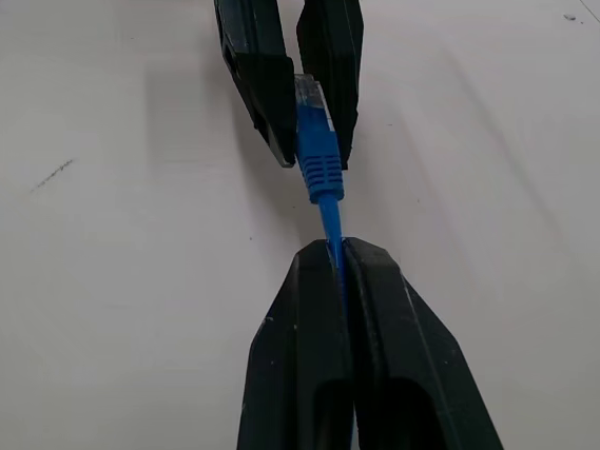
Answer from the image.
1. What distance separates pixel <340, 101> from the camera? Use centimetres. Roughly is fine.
Somewhere near 13 centimetres.
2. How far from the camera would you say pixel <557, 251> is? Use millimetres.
Depth: 192 millimetres.
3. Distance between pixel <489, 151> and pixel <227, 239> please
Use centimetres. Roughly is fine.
It comes to 15 centimetres.
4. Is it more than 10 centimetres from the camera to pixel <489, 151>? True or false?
True
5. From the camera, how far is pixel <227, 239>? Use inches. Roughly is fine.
6 inches.
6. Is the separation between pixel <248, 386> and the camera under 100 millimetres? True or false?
True
